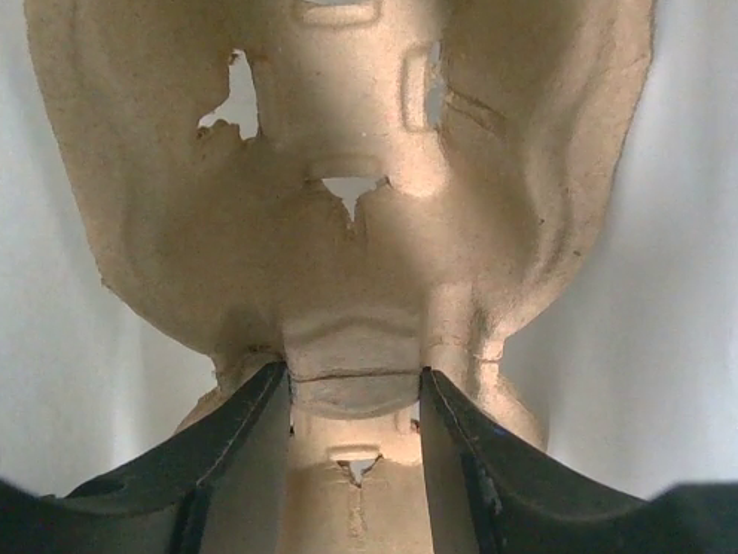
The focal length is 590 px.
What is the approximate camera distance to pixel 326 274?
0.139 m

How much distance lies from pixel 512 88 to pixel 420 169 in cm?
3.1

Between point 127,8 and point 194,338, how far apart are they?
0.226 feet

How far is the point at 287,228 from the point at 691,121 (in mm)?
162

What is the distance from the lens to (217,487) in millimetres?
73

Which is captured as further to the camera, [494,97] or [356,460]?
[356,460]

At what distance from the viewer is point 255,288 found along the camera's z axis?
0.137 m

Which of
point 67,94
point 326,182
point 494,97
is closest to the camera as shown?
point 67,94

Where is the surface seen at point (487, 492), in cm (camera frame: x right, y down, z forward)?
(1.5, 2.7, 7.3)

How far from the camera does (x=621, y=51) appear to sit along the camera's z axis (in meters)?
0.107

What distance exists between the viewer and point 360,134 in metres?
0.142

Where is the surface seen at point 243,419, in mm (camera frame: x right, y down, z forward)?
(-23, 25, 103)

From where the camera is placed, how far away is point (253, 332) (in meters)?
0.138

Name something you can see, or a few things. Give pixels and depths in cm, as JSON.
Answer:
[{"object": "brown cardboard cup carrier", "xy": [342, 170], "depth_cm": 14.5}]

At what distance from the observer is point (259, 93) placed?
0.137m

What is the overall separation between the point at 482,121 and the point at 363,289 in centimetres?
4.6

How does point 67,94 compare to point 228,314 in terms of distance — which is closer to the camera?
point 67,94

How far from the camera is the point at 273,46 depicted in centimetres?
13.1
